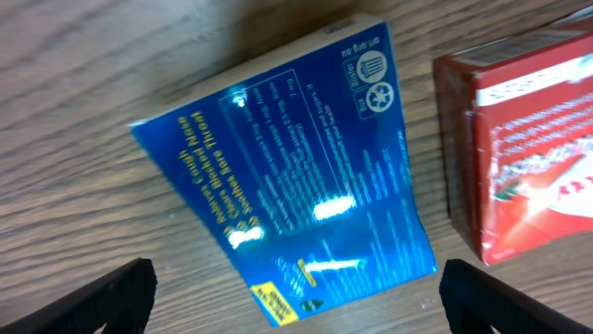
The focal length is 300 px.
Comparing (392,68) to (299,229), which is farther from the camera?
(299,229)

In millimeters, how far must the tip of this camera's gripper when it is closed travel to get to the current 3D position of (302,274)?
29

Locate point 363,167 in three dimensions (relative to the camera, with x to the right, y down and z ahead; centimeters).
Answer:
(2.3, 0.1, 10.0)

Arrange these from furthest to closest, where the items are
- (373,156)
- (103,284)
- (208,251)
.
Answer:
(208,251) > (373,156) > (103,284)

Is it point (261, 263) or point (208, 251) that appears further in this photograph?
point (208, 251)

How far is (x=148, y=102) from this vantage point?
11.5 centimetres

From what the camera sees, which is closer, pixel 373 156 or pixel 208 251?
pixel 373 156

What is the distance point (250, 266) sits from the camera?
118 mm

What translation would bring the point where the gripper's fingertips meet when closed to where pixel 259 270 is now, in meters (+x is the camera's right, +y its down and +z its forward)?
(-0.013, 0.007, 0.024)

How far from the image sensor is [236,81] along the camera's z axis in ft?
0.279

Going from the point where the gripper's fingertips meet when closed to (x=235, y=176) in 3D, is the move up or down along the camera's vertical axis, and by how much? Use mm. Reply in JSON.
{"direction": "up", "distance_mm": 31}

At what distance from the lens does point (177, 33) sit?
0.343 feet

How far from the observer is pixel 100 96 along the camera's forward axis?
113 mm

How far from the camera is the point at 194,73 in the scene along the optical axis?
11.2 cm

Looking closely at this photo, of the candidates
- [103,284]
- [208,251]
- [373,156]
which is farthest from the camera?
[208,251]

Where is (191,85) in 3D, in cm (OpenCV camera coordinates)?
(-3.9, -3.0, 11.4)

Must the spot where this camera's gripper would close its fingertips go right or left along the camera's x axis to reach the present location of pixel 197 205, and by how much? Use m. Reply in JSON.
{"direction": "left", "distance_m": 0.032}

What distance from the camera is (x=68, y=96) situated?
112 mm

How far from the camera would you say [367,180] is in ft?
0.335

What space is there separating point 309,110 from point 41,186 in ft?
0.408

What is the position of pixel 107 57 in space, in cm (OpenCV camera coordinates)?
(-6.7, -3.9, 10.6)

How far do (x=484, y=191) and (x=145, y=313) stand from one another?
12.4 centimetres

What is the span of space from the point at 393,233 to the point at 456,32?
7.9 centimetres

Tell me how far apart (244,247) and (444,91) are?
3.81 inches

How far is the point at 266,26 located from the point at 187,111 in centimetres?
4.4

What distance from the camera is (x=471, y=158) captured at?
11.1cm

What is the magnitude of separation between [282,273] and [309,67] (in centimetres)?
8.0
